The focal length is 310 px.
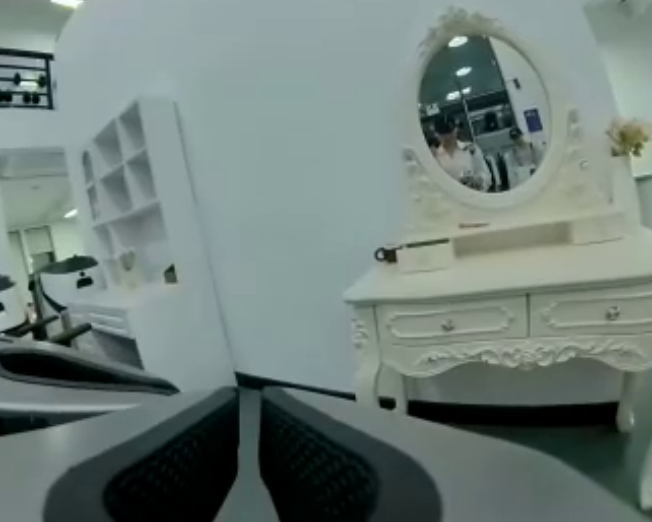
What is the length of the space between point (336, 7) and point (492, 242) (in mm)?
1136

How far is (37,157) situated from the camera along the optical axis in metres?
2.131

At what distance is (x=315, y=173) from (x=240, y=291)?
791 millimetres

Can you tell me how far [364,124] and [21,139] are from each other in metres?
3.123

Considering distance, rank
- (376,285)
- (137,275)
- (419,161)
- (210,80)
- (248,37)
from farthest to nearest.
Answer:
(137,275) > (210,80) > (248,37) > (419,161) > (376,285)

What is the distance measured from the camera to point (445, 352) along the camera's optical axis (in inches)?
33.43

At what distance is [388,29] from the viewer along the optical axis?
1.058m

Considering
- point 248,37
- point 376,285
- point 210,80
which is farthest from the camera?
point 210,80

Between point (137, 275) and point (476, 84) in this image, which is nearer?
point (476, 84)

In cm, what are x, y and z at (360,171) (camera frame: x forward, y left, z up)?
(127.0, -15.1, 36.9)

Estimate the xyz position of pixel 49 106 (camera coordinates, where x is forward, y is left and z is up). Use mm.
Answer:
(2153, 2827, 1631)

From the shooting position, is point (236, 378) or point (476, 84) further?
point (236, 378)

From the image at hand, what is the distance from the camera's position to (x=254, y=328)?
170.7 centimetres

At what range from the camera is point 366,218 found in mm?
1312

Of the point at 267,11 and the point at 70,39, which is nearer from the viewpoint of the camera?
the point at 267,11

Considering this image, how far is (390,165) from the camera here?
3.996 ft

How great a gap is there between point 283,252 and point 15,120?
9.796 ft

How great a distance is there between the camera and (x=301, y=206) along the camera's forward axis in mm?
1411

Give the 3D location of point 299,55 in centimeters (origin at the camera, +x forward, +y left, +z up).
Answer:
(122.1, 8.3, 92.2)

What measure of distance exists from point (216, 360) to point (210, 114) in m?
1.454

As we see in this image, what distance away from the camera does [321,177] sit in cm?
134.1

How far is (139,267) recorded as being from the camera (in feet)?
5.818

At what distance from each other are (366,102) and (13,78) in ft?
11.634
